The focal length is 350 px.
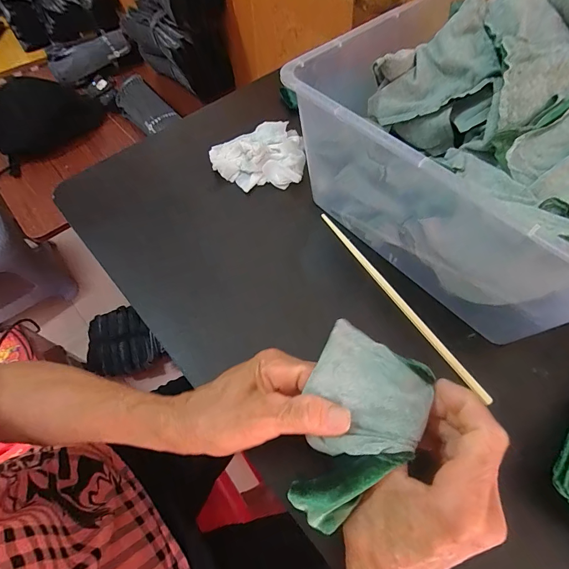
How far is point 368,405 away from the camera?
215 millimetres

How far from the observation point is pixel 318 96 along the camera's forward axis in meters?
0.26

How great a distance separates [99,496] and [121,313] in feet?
2.87

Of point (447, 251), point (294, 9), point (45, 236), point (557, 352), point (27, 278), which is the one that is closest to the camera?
point (447, 251)

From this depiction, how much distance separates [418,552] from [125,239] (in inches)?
17.76

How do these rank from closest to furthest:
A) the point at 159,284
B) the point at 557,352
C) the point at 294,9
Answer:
1. the point at 557,352
2. the point at 159,284
3. the point at 294,9

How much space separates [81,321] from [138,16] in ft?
3.29

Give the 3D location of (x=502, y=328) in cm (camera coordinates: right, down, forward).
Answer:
(18.7, 3.7, 29.6)

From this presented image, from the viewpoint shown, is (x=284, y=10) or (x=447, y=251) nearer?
(x=447, y=251)

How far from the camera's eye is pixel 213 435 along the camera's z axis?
8.34 inches

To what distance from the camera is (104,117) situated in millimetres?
858

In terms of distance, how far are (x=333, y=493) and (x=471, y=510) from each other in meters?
0.07

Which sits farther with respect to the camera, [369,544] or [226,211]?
[226,211]

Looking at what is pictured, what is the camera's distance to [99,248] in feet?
1.57

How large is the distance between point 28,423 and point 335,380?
244mm

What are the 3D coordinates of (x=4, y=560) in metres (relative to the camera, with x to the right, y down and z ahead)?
(-0.167, 0.165, 0.206)

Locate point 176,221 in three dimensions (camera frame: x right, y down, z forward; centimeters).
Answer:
(-13.9, -8.1, 44.4)

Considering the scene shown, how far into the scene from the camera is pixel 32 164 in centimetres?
77.4

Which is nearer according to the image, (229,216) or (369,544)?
(369,544)

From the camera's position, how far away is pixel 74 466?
1.194 feet

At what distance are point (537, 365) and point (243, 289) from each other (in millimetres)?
405

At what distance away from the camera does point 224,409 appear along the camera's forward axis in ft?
0.71

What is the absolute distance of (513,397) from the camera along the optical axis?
0.29 metres
